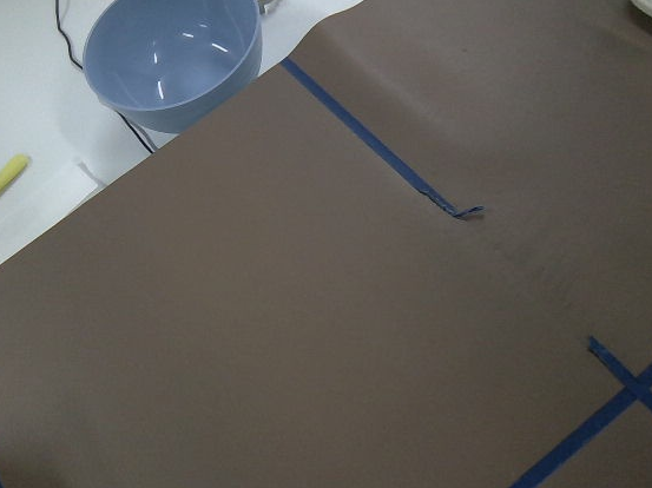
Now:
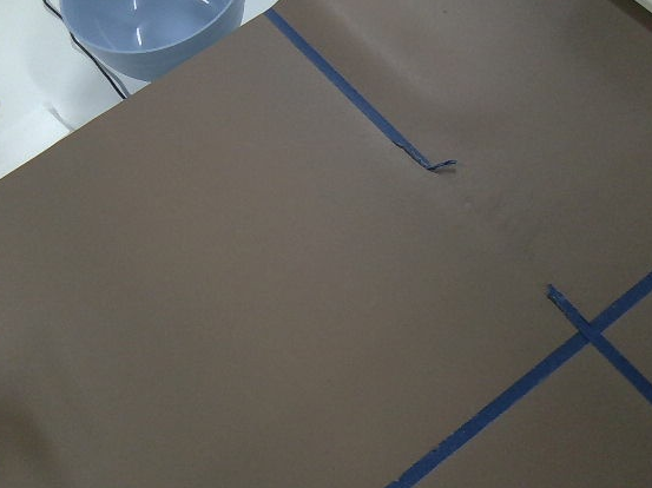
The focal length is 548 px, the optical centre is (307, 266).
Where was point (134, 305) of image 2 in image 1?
[162, 368]
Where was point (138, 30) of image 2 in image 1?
[159, 83]
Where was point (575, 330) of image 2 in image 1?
[622, 386]
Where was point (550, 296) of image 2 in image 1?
[591, 349]
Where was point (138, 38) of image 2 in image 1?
[160, 91]
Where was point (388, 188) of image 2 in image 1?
[414, 237]
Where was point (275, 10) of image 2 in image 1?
[291, 59]
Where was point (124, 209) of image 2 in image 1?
[150, 268]
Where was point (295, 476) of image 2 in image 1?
out of view
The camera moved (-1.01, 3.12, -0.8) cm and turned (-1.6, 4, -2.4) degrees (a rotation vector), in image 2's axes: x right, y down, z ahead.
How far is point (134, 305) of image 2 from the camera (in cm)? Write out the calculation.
Same point in image 1: (162, 368)
Lens distortion: small
With the camera's turn undone = (162, 368) rotated by (1.6, -4, 2.4) degrees = (117, 347)
Disparity in y = 347 - 305 = 42 px
Pixels from centre = 347 - 266 = 81 px
Depth = (focal length * move down - pixels from centre * move ahead) / disparity = (548 * 3.12 - 81 * (-0.8)) / 42 = (1709.76 - (-64.8)) / 42 = 1774.56 / 42 = 42.3 cm
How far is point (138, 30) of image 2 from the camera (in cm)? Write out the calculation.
Same point in image 1: (159, 83)
Lens distortion: small
With the camera's turn undone = (159, 83) rotated by (1.6, -4, 2.4) degrees = (124, 55)
Disparity in y = 55 - 30 = 25 px
Pixels from centre = 55 - 266 = -211 px
Depth = (focal length * move down - pixels from centre * move ahead) / disparity = (548 * 3.12 - (-211) * (-0.8)) / 25 = (1709.76 - 168.8) / 25 = 1540.96 / 25 = 61.6 cm
